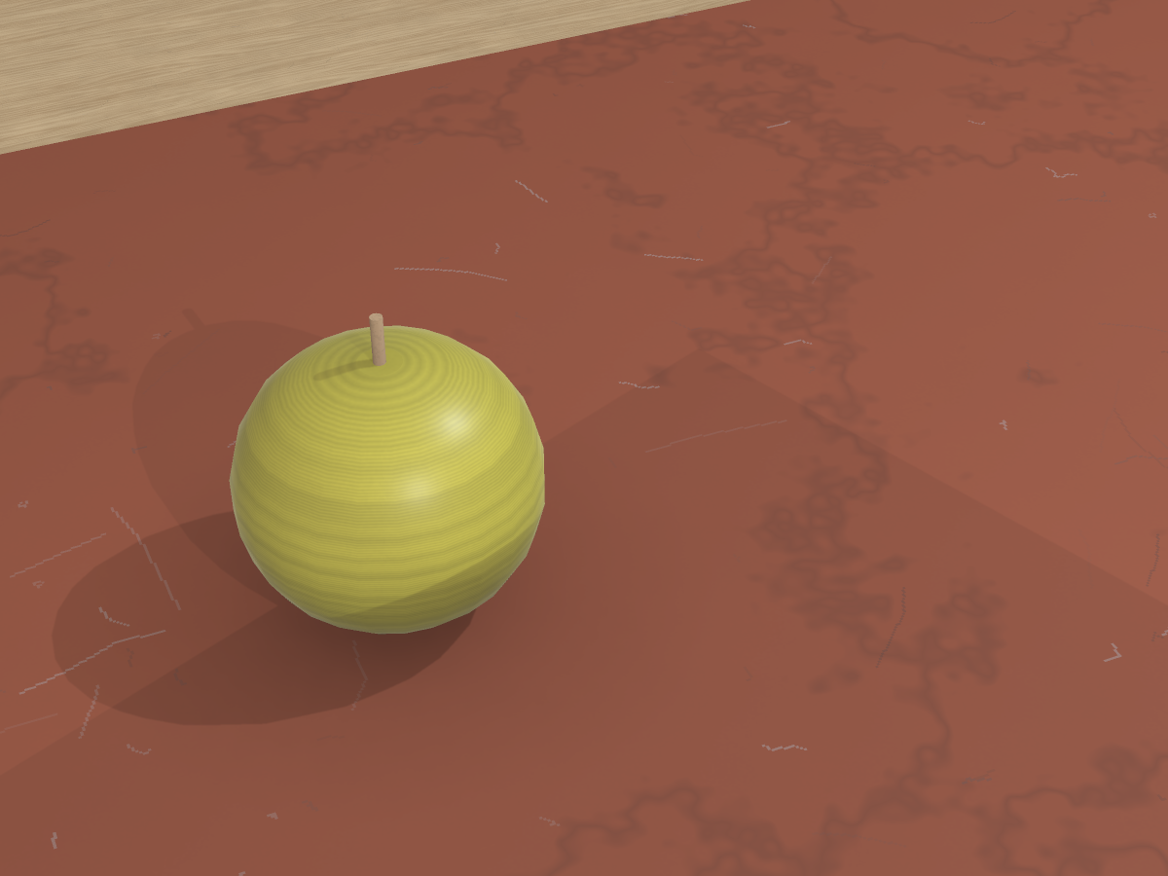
<question>Which is nearest the camera out of the surface at (529, 497) and the surface at (215, 104)?</question>
<answer>The surface at (529, 497)</answer>
<question>Determine the distance from the surface at (529, 497) to the surface at (468, 402).</question>
<answer>2.2 centimetres</answer>
<question>Assess if the surface at (465, 379) is at a larger distance from the camera than the surface at (37, 237). Yes or no?</question>
<answer>No</answer>
<question>Let me know the depth of the surface at (739, 378).</question>
<answer>49.2 centimetres</answer>
<question>Camera-to-surface at (468, 402) range?</question>
<answer>39.9 centimetres</answer>
<question>Depth reading at the surface at (222, 493)?</question>
<answer>46.0 centimetres</answer>
<question>Between the surface at (37, 237) and the surface at (465, 379), what's the distance?</question>
<answer>18.4 centimetres</answer>
<question>How long would a straight line from the surface at (739, 378) to the surface at (215, 104) be?</question>
<answer>196.8 centimetres</answer>
